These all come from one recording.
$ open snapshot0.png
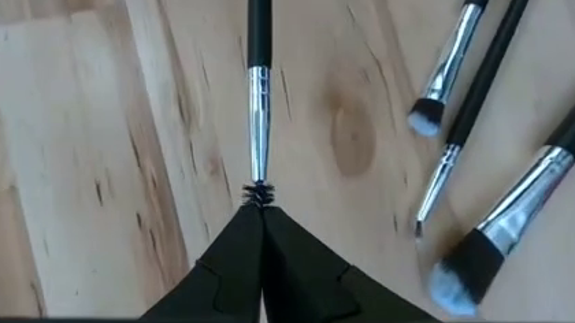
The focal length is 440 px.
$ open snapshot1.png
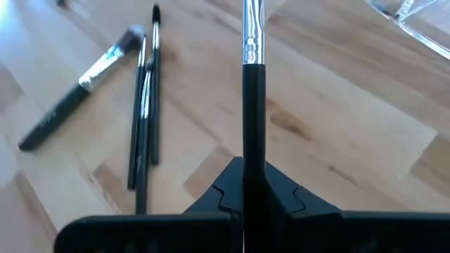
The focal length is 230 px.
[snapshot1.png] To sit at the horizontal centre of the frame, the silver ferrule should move right.
